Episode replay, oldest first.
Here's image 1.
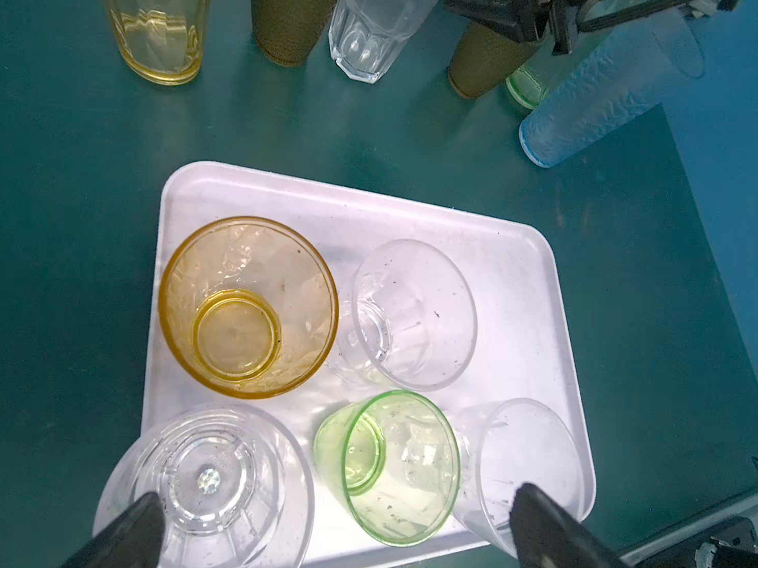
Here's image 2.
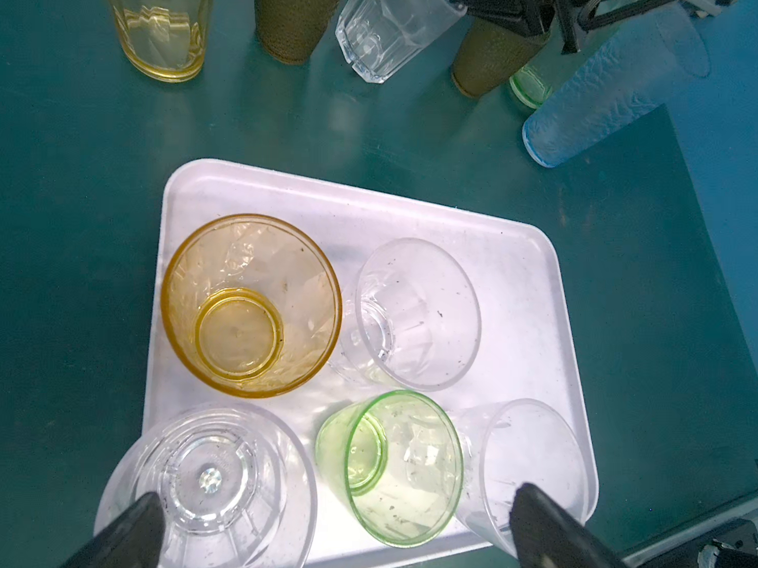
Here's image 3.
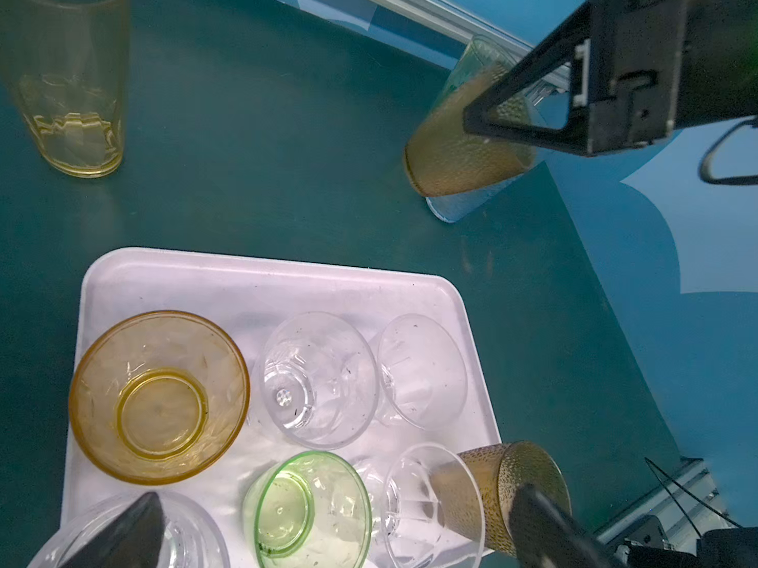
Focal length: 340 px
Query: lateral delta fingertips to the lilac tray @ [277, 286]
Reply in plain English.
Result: Roughly 5.1 centimetres left.
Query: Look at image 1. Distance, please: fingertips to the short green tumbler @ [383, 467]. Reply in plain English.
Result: About 16.8 centimetres.
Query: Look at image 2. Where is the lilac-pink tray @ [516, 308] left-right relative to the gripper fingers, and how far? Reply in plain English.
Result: Something like 18.1 centimetres right.
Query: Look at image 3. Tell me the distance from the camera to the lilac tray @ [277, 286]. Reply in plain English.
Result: 31.7 centimetres or so.
